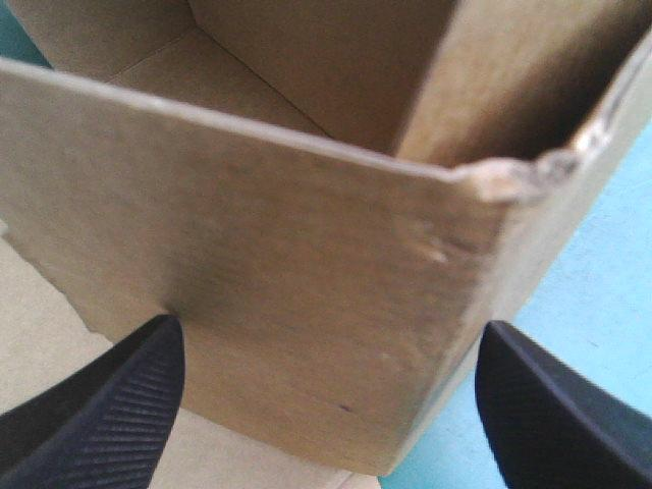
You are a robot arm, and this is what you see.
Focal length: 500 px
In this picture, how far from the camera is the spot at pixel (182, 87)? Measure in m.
About 0.309 metres.
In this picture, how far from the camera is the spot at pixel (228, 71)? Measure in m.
About 0.312 metres.
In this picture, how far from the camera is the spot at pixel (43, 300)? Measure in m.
About 0.254 metres.
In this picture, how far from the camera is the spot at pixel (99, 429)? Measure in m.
About 0.081 metres.
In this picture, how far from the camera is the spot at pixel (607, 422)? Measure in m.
About 0.077 metres.
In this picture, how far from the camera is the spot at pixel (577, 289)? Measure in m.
About 0.243 metres.
